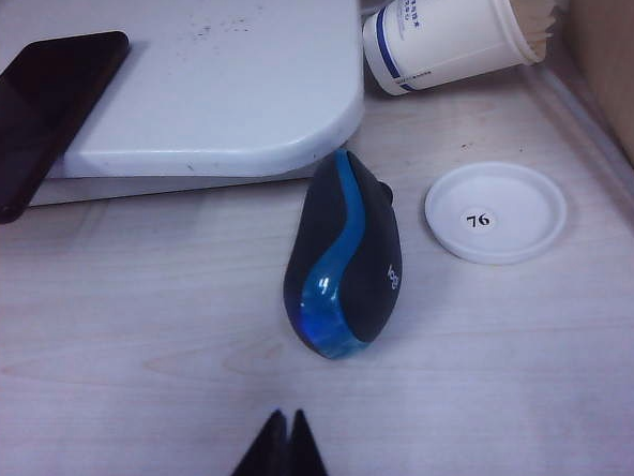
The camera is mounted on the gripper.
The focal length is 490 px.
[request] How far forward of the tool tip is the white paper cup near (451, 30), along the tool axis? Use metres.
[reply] 0.226
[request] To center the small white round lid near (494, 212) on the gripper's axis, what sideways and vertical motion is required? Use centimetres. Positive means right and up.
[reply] [8.7, -4.3]
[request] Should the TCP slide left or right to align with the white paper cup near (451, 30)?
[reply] right
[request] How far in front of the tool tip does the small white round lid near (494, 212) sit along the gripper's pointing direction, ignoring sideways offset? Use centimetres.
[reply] 15.8
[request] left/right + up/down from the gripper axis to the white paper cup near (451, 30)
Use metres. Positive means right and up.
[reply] [0.067, 0.033]
